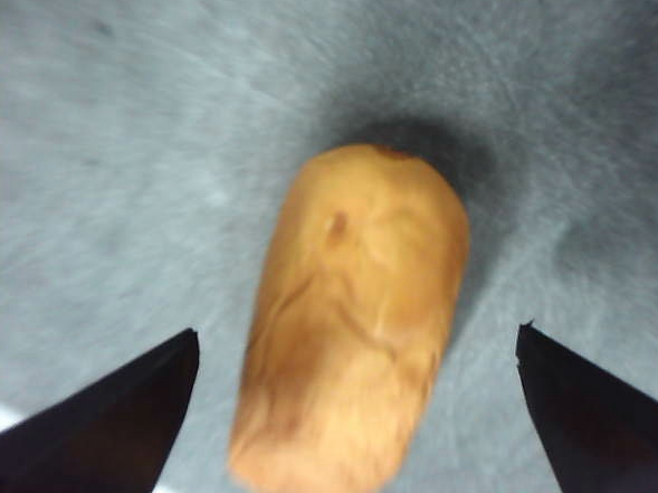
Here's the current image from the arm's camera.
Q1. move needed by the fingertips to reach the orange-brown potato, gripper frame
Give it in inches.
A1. Move the gripper 0.0 in left, 0.7 in up and 0.3 in back.

